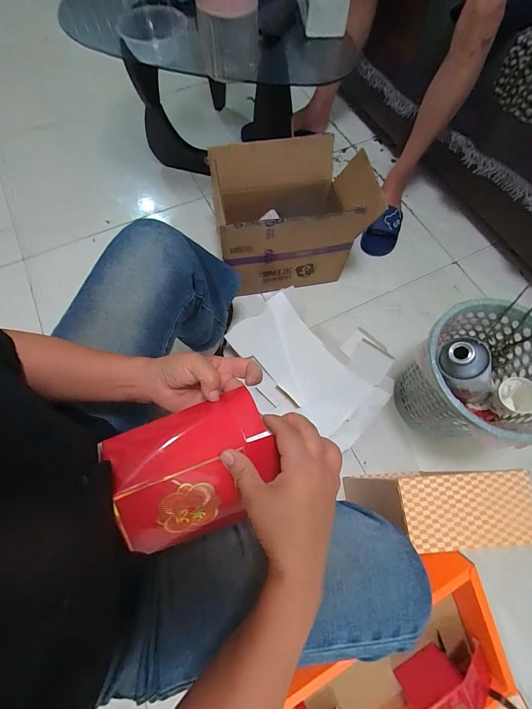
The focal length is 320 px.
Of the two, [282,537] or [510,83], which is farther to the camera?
[510,83]

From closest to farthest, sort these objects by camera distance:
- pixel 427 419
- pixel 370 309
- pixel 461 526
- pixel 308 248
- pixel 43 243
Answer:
pixel 461 526
pixel 427 419
pixel 308 248
pixel 370 309
pixel 43 243

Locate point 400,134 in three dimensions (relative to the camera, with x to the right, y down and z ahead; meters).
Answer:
(0.444, -0.728, 1.061)

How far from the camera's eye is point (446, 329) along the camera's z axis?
2.257 ft

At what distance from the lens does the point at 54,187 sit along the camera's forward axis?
108.0 cm

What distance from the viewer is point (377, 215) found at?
28.70 inches

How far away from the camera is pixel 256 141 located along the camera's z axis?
814 mm

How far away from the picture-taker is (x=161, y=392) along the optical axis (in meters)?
0.360

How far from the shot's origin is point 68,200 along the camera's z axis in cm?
107.3

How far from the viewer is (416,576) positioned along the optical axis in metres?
0.333

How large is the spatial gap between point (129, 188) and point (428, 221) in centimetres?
100.5

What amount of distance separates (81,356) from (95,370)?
23mm

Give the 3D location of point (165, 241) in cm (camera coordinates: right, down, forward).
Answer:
(-14.4, -16.2, 46.0)

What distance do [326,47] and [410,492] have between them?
3.208 feet

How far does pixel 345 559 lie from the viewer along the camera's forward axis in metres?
0.338

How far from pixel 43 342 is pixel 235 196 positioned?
2.386ft

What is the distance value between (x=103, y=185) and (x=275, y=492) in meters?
1.160

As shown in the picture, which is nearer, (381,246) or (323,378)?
(323,378)

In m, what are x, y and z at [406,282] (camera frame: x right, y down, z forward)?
(0.419, -0.216, 0.959)

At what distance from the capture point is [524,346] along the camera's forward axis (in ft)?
2.113

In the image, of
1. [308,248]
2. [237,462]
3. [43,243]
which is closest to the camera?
[237,462]

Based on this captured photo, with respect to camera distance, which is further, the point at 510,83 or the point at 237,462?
the point at 510,83

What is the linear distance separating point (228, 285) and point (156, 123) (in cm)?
67.8
